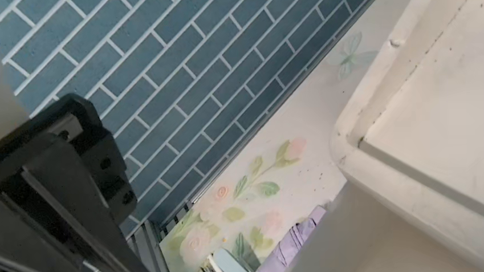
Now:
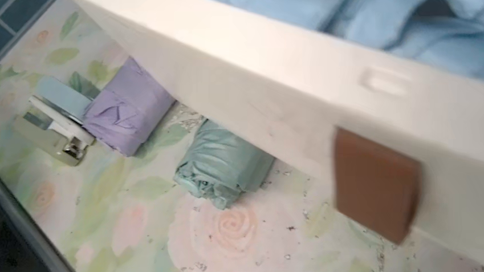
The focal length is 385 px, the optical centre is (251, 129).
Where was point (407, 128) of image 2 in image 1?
out of view
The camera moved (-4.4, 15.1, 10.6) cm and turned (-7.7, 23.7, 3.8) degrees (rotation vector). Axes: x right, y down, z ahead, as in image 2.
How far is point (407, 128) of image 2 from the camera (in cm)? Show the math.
In image 1: out of view, so can't triangulate
Estimated depth ≈ 7.4 cm
